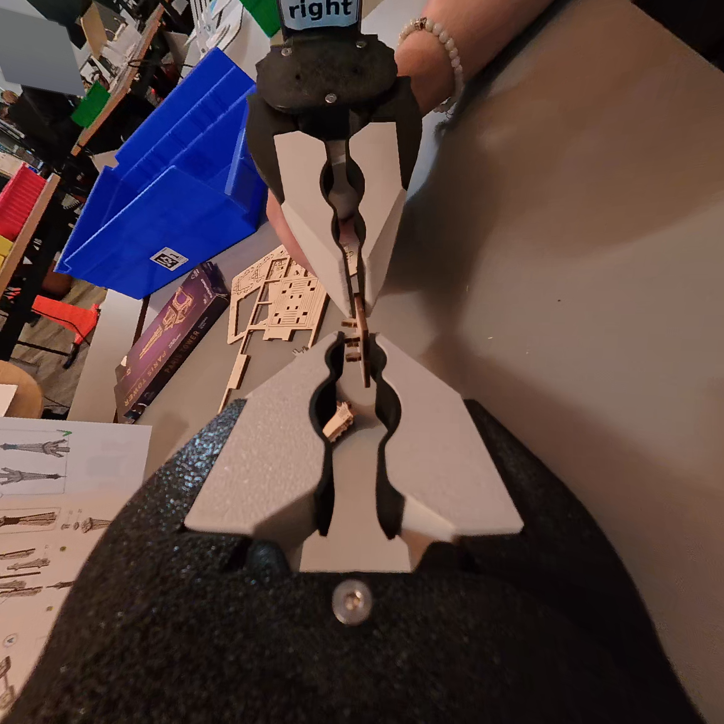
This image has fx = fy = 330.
the point at (x=489, y=526) depth (from camera): 6.4 cm
direct distance the point at (x=697, y=696)–the point at (x=22, y=677): 40.0 cm
distance camera to the point at (x=697, y=696): 11.0 cm
depth reading for the point at (x=438, y=506): 6.7 cm
